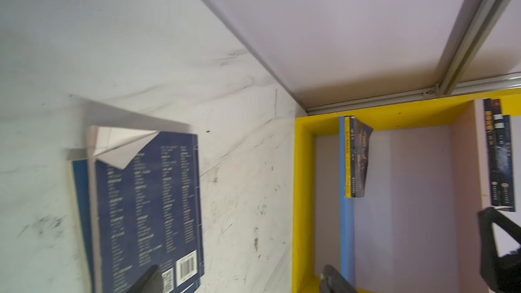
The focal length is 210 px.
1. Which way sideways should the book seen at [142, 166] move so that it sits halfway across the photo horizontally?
right
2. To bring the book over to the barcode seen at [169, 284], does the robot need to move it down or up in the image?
down
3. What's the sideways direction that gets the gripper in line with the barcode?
left
